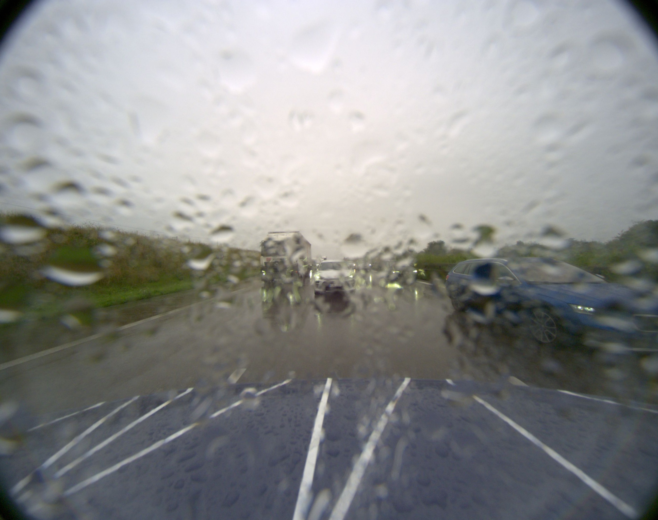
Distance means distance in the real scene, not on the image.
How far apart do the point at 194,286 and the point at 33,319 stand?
8.57 metres

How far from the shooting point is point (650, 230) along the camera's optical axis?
4953cm

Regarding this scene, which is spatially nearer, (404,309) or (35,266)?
(404,309)

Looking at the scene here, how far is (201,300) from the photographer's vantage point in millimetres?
10515

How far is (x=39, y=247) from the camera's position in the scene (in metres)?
11.0

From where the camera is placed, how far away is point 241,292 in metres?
13.0

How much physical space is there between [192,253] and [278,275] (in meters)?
15.8

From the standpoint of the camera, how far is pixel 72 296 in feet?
34.7

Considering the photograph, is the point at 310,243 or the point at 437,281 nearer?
the point at 437,281

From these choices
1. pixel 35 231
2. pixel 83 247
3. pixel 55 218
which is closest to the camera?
pixel 35 231

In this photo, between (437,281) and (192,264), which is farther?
(192,264)

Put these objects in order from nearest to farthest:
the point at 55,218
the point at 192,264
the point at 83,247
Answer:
the point at 83,247 < the point at 55,218 < the point at 192,264

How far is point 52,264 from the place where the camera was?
1062 cm

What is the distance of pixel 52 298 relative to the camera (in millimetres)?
9956

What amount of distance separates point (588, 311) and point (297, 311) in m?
6.57

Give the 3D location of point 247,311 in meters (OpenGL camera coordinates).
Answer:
(-2.84, -1.67, -7.95)

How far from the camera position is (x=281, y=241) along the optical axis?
650 inches

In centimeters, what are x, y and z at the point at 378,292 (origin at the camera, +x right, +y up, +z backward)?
(237, -148, -1143)

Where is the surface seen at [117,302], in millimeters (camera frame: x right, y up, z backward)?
(-8967, -1660, -9756)

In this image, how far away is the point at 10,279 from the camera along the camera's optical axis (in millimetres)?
9454

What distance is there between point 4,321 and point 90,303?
2995 mm

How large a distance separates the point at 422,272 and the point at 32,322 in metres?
19.4

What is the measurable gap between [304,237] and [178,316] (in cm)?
1615
